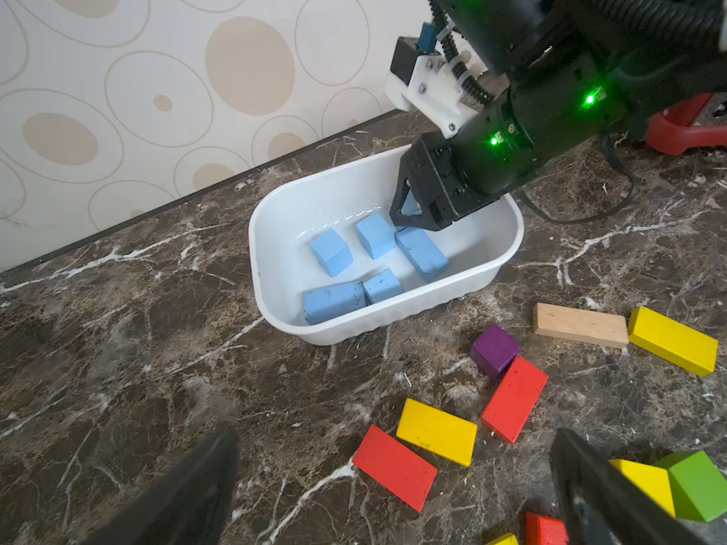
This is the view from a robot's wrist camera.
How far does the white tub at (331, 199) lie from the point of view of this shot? About 34.6 centimeters
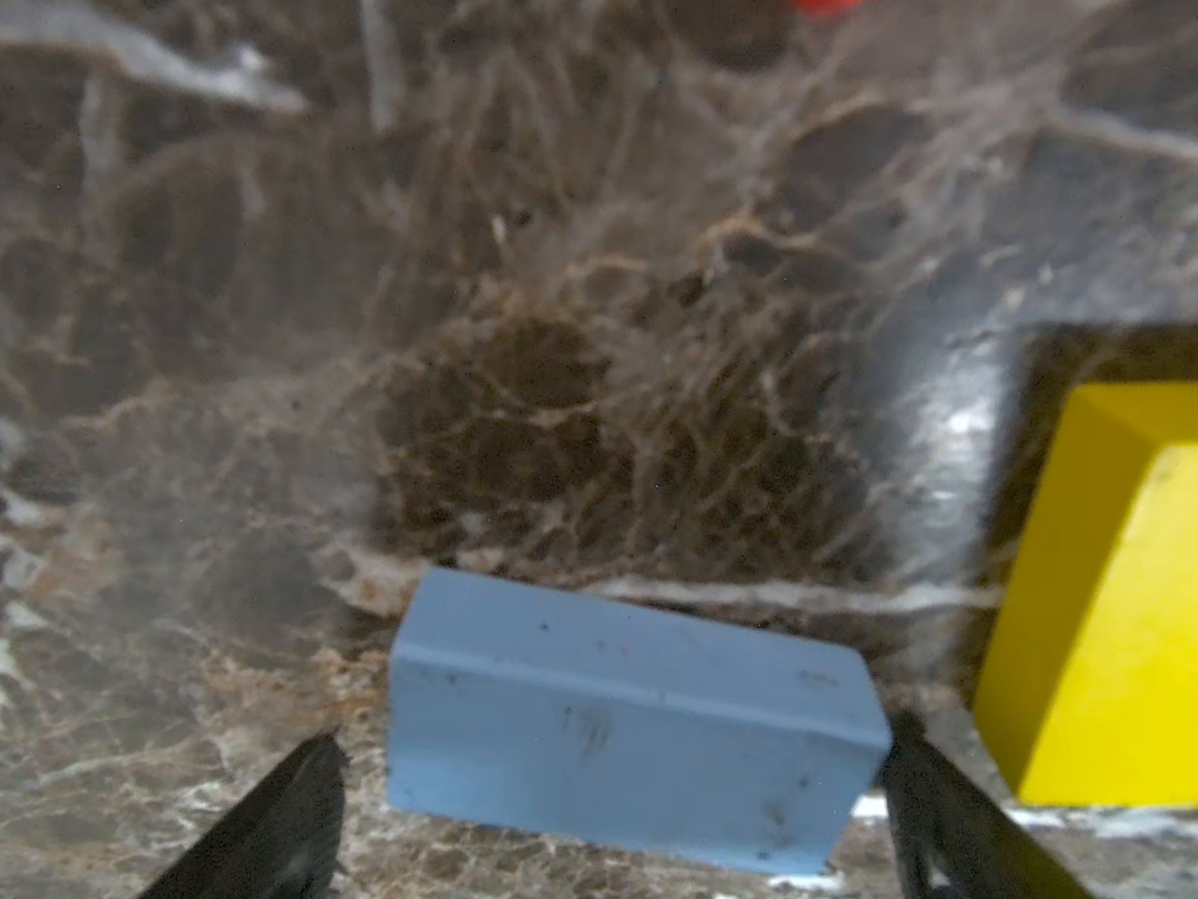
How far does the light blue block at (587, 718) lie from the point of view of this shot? About 7.3 centimeters
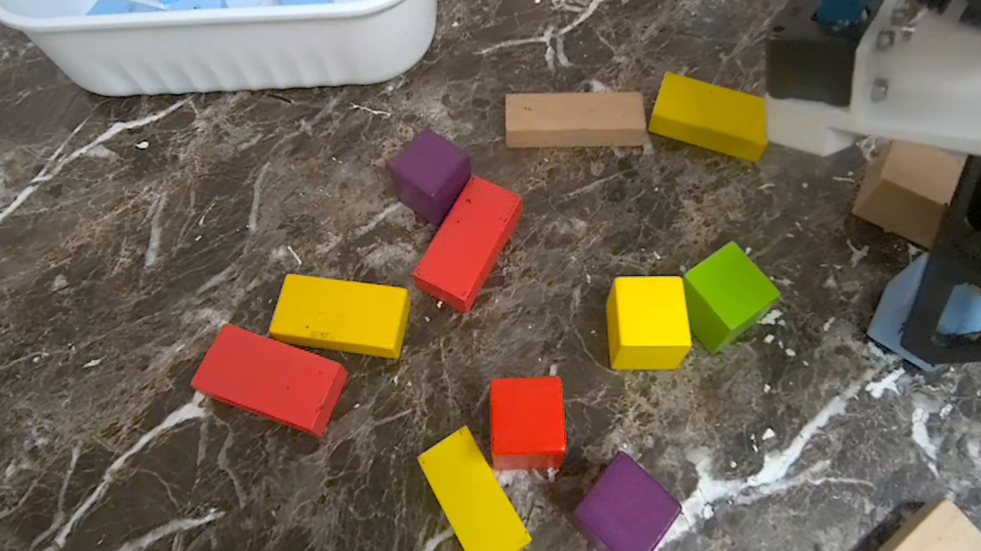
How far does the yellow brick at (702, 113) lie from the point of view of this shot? About 32.6 centimeters
